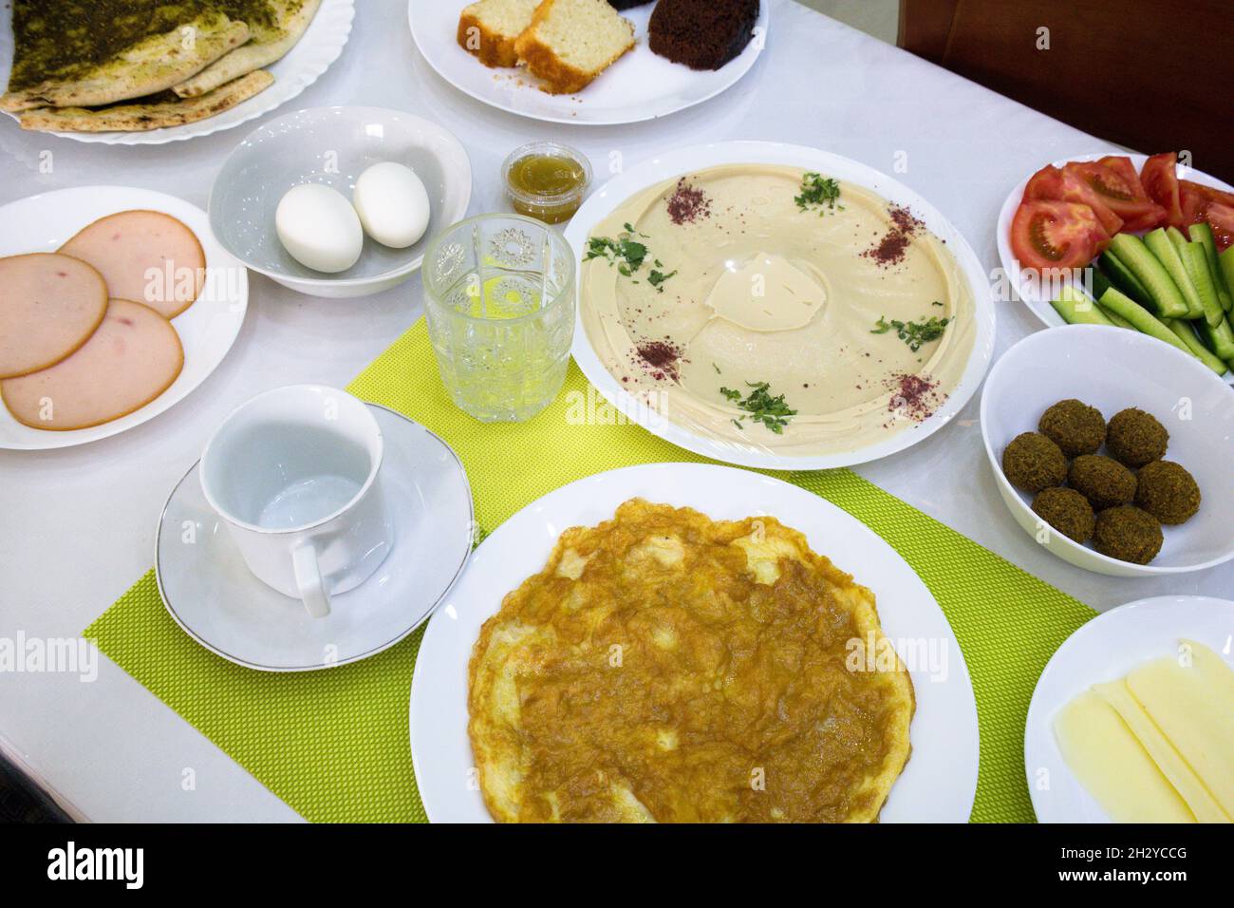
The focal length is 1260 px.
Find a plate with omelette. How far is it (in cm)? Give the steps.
Location: (691, 666)
Opposite edges: (420, 656), (967, 676)
Apparent span = √((967 - 420)² + (676 - 656)²) = 547 px
Actual span ≈ 25.2 cm
Distance = focal length · actual span / apparent span = 1260 · 25.2 / 547 = 58.0 cm
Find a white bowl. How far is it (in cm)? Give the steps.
Location: (338, 169)
Opposite edges: (210, 214), (469, 162)
Apparent span = √((469 - 210)² + (214 - 162)²) = 264 px
Actual span ≈ 15.8 cm
Distance = focal length · actual span / apparent span = 1260 · 15.8 / 264 = 75.4 cm
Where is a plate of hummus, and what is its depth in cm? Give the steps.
Location: (777, 305)
Opposite edges: (578, 264), (988, 349)
Apparent span = √((988 - 578)² + (349 - 264)²) = 419 px
Actual span ≈ 23.7 cm
Distance = focal length · actual span / apparent span = 1260 · 23.7 / 419 = 71.3 cm
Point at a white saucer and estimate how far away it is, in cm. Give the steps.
Location: (357, 612)
Opposite edges: (172, 616), (473, 516)
Apparent span = √((473 - 172)² + (616 - 516)²) = 317 px
Actual span ≈ 14.9 cm
Distance = focal length · actual span / apparent span = 1260 · 14.9 / 317 = 59.2 cm
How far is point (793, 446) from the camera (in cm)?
65.1
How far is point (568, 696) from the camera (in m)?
0.571
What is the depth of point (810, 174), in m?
0.767
